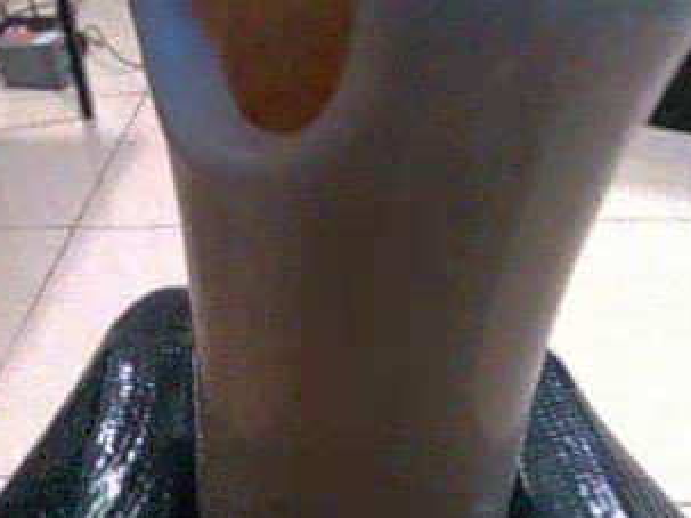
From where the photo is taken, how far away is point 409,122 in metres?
0.053

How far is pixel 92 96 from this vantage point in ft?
5.243

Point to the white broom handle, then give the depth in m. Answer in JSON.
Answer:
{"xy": [413, 147], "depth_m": 0.054}

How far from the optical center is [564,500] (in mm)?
63

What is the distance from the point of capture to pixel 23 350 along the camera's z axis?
105.8 cm

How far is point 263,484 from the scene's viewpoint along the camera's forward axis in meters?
0.055

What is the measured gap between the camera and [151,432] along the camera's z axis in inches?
2.40

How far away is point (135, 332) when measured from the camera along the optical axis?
6.9cm

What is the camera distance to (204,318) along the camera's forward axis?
0.180ft
